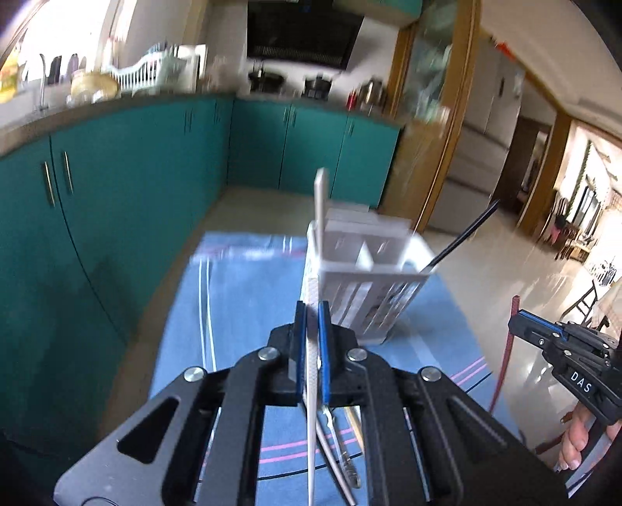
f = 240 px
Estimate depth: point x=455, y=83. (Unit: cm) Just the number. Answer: 93.6
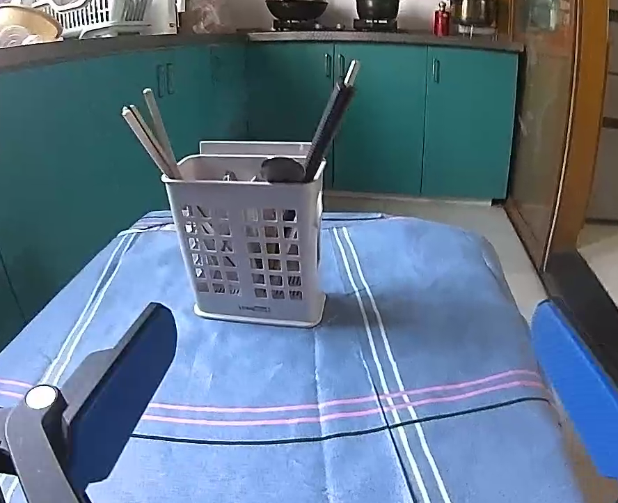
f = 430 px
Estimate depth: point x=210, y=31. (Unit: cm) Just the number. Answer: 171.5
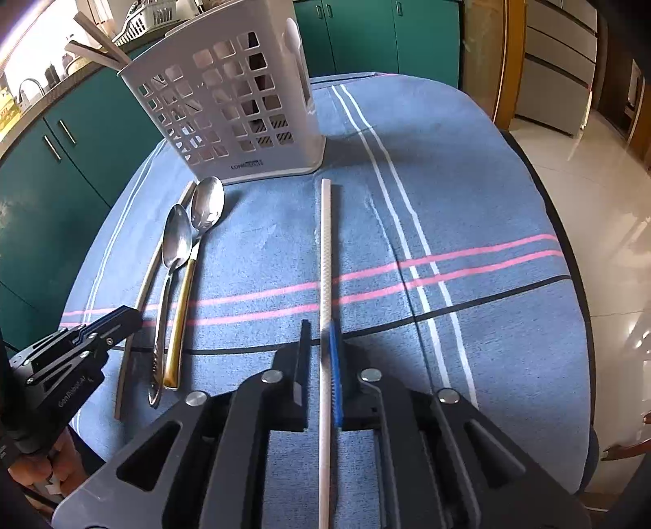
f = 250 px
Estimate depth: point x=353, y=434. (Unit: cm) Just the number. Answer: 10.3
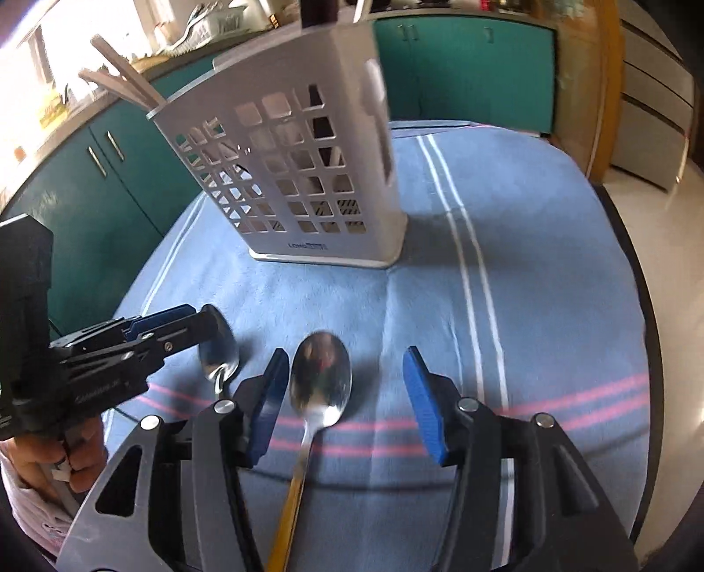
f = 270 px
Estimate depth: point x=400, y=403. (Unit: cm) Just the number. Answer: 13.6
